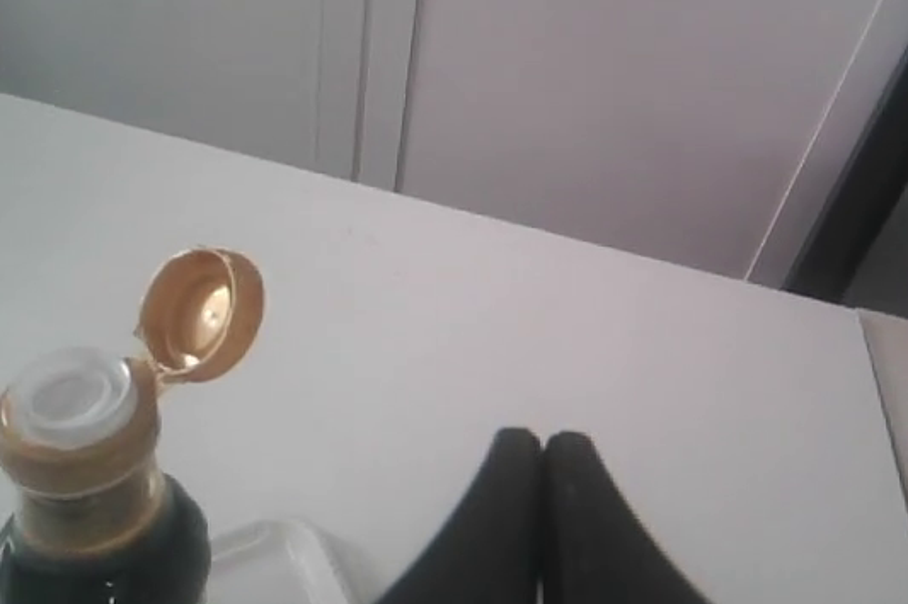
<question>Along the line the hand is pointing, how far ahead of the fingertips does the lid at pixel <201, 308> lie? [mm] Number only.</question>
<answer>132</answer>
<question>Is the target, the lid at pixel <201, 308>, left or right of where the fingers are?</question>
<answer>left</answer>
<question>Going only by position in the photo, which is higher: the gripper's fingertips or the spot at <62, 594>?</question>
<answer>the gripper's fingertips</answer>
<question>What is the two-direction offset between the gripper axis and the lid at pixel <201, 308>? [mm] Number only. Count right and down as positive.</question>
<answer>(-100, 26)</answer>
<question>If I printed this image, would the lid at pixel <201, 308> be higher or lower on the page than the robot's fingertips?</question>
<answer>higher</answer>
